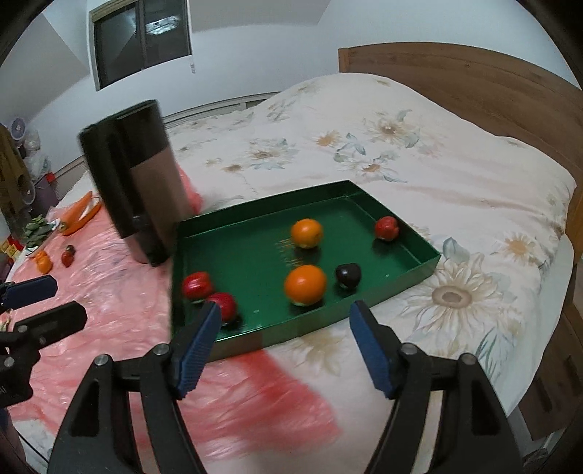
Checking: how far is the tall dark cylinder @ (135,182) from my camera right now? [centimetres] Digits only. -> 23.8
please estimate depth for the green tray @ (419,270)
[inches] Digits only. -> 8.4
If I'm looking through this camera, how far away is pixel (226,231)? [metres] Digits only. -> 0.339
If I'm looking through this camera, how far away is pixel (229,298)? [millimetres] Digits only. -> 207
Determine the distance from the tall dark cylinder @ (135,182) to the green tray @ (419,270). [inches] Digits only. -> 14.2
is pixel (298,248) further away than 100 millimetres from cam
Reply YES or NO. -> YES
